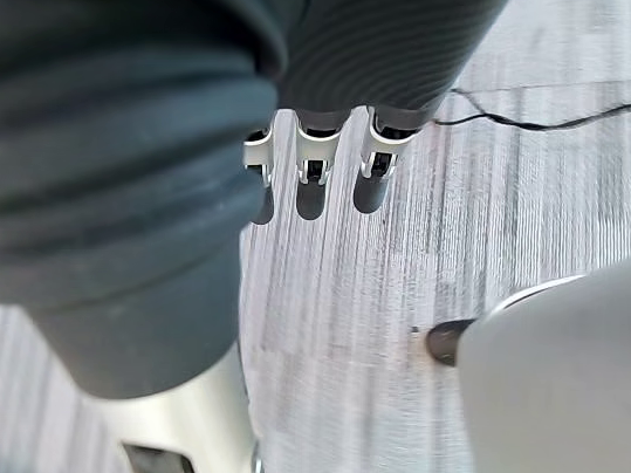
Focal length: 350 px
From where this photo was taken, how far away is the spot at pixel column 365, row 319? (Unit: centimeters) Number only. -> 55
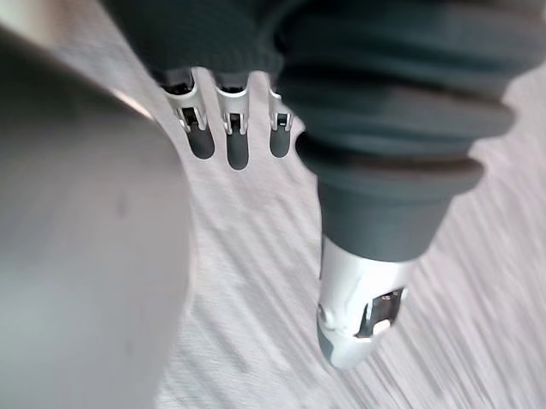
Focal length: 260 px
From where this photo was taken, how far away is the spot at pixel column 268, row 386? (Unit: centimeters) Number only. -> 56
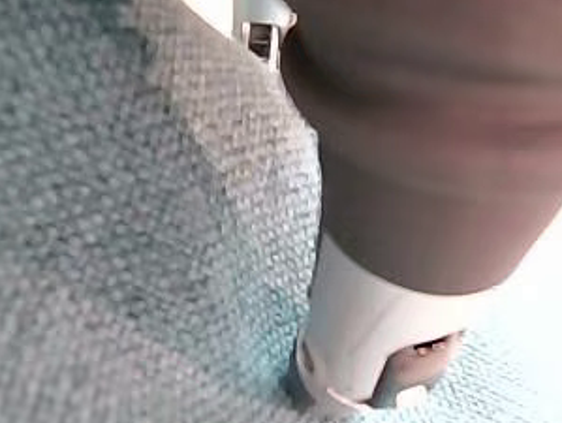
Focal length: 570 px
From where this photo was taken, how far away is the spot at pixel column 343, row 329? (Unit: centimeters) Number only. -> 9
